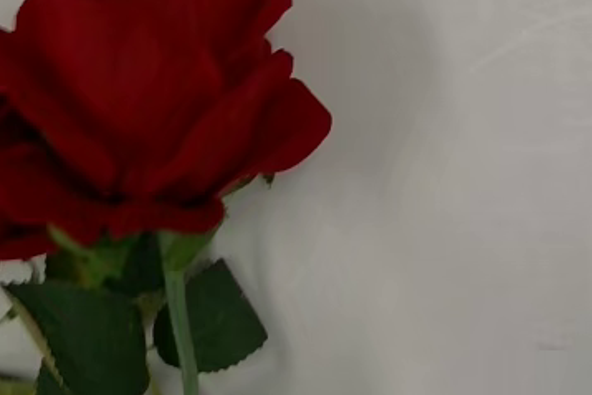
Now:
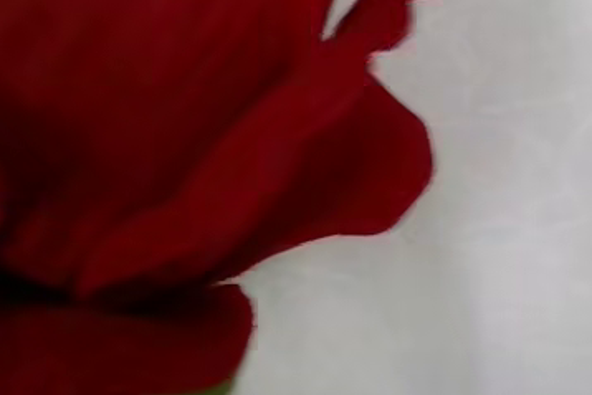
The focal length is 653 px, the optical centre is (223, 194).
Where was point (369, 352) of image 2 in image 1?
[332, 241]
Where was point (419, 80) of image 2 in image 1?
[346, 84]
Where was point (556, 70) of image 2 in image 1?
[425, 73]
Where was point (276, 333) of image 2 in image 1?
[278, 230]
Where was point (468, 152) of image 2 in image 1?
[378, 123]
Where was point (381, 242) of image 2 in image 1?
[332, 176]
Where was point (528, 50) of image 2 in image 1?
[407, 63]
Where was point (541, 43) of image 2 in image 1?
[415, 58]
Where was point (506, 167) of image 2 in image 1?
[401, 130]
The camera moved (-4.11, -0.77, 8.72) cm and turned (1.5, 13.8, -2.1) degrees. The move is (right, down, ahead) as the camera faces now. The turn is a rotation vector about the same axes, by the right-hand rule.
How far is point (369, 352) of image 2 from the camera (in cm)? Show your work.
Same point in image 1: (332, 241)
Lens distortion: small
With the camera's turn undone = (332, 241) rotated by (-1.5, -13.8, 2.1) degrees = (172, 259)
Shift in x = 172 − 369 = -197 px
Pixels from centre = 172 − 223 = -51 px
Depth = (focal length × move right − pixels from centre × move ahead) ÷ shift = (653 × (-4.11) − (-51) × 8.72) ÷ (-197) = (-2683.83 − (-444.72)) ÷ (-197) = -2239.11 ÷ (-197) = 11.4 cm
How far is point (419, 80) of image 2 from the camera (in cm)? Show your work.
Same point in image 1: (346, 84)
Lens distortion: small
With the camera's turn undone = (346, 84) rotated by (-1.5, -13.8, 2.1) degrees = (191, 105)
Shift in x = 191 − 419 = -228 px
Pixels from centre = 191 − 223 = -32 px
Depth = (focal length × move right − pixels from centre × move ahead) ÷ shift = (653 × (-4.11) − (-32) × 8.72) ÷ (-228) = (-2683.83 − (-279.04)) ÷ (-228) = -2404.79 ÷ (-228) = 10.5 cm
